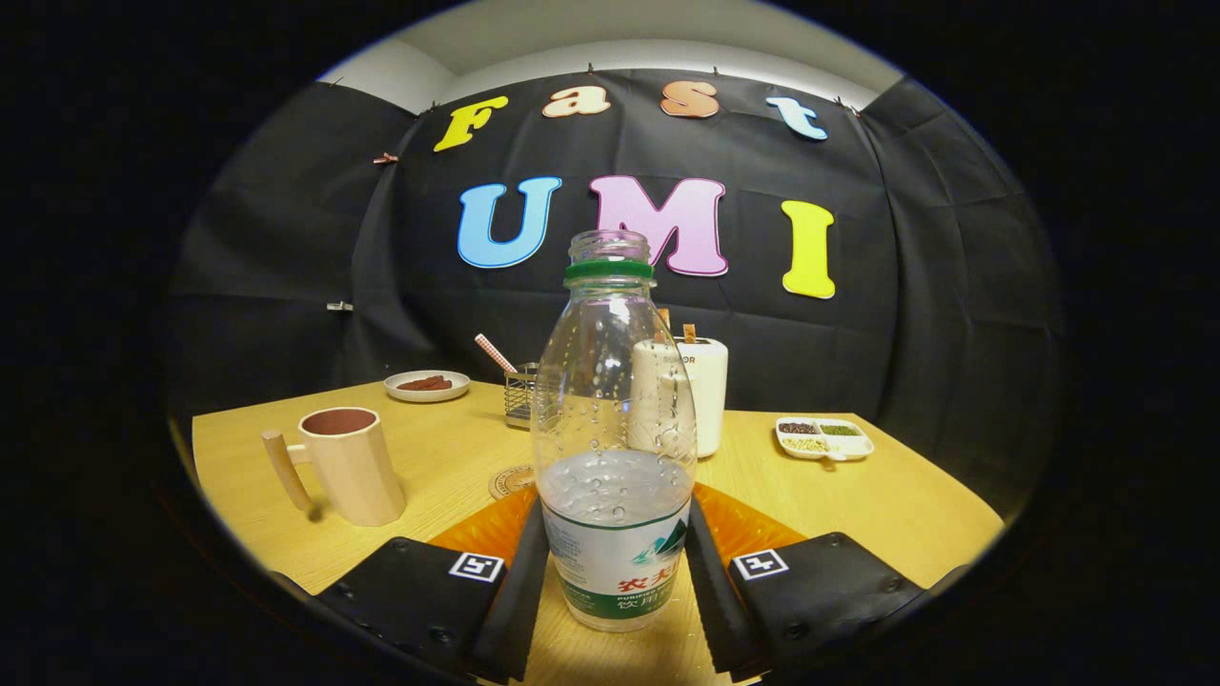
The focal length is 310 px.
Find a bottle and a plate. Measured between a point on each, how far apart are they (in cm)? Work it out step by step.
Bottle: pixel (612, 411), depth ≈ 9.0 cm
Plate: pixel (416, 396), depth ≈ 51.4 cm
Offset across the image ≈ 39.6 cm
Depth offset = 51.4 - 9.0 = 42.4 cm
Straight-line distance = √(offset across the image² + depth offset²) = √(39.6² + 42.4²) = 58.0 cm
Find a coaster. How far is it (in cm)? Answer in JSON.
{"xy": [515, 479], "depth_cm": 28.3}
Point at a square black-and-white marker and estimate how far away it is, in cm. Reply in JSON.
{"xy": [760, 563], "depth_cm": 6.1}
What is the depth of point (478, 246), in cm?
77.0
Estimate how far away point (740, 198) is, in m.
0.639
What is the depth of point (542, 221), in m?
0.730
